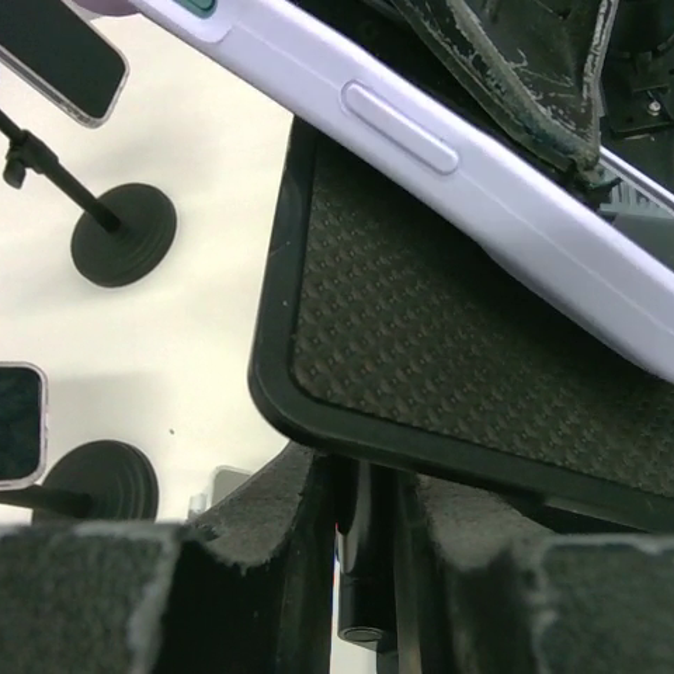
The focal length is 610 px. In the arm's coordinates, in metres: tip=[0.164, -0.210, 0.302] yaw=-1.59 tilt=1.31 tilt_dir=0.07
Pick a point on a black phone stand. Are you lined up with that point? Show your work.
Black phone stand: pixel (97, 485)
Spot straight below the gripper: (506, 531)
Gap right in the picture ≈ -0.319 m
Gap up in the picture ≈ 0.046 m
Picture right, in the arm's axes = (cos(yaw), sin(yaw)) = (cos(-1.59), sin(-1.59)) = (-0.019, -1.000)
Picture up, in the arm's axes = (-sin(yaw), cos(yaw)) = (1.000, -0.019)
Move = gap right × picture right + gap up × picture up = -0.319 × (-0.019, -1.000) + 0.046 × (1.000, -0.019) = (0.052, 0.318) m
New position = tip + move = (0.164, -0.210) + (0.052, 0.318) = (0.216, 0.108) m
Distance to move = √(0.052² + 0.318²) = 0.322 m
Lined up (within 0.02 m)? 0.322 ≥ 0.02, so no
